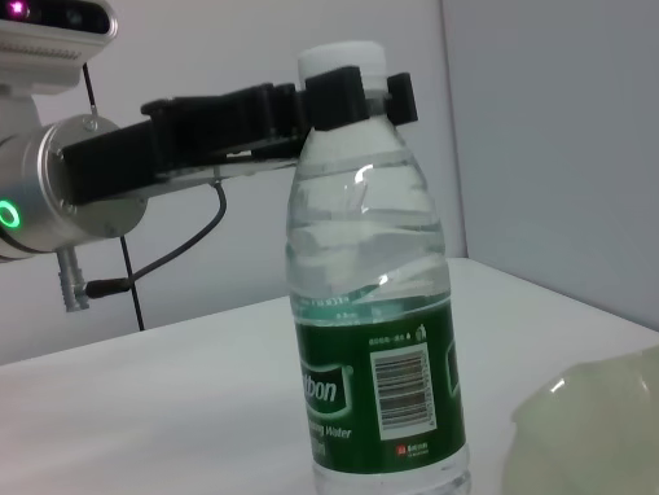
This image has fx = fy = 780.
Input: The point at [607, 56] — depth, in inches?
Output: 23.4 inches from the camera.
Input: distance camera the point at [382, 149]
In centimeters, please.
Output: 28.8 centimeters or so.
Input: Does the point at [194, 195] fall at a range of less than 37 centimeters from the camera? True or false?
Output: false
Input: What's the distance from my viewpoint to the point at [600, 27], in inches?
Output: It's 23.4 inches away.
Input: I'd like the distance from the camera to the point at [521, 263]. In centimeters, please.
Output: Approximately 76.6 centimeters.
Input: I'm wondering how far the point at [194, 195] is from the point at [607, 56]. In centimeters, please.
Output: Just about 40.6 centimeters.
